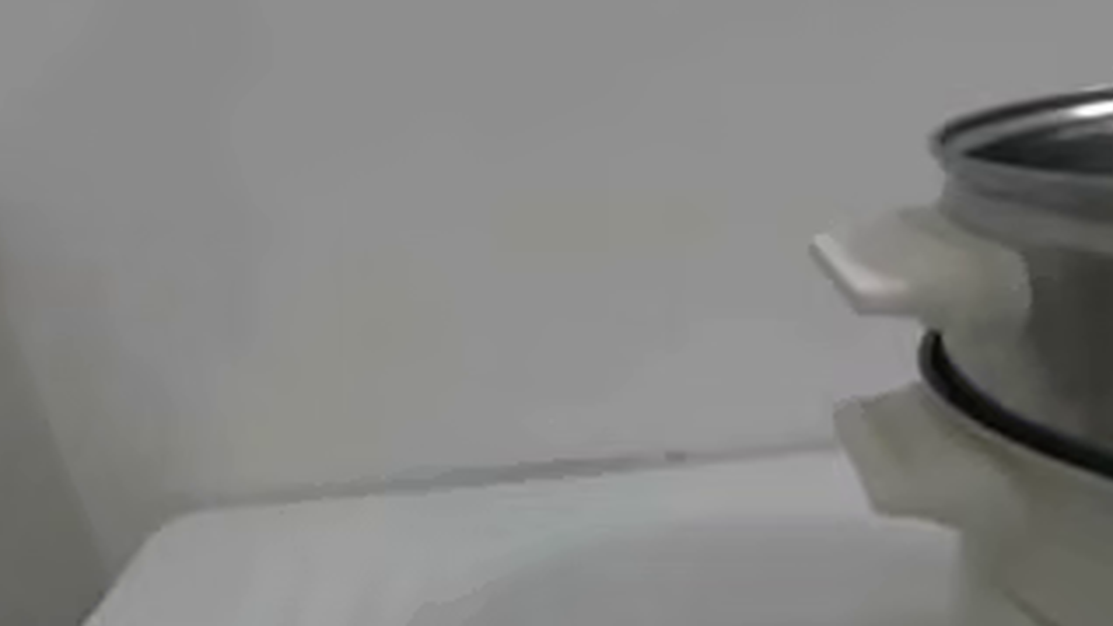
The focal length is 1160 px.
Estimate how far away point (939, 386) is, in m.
0.35
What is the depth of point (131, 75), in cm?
68.8
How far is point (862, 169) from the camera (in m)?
0.68
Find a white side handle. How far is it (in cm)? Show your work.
Location: (911, 267)
Opposite edges: (824, 269), (1023, 269)
Apparent span = 1023 - 824 = 199 px
Actual span: about 5.7 cm
Distance = focal length * actual span / apparent span = 1160 * 5.7 / 199 = 33.2 cm
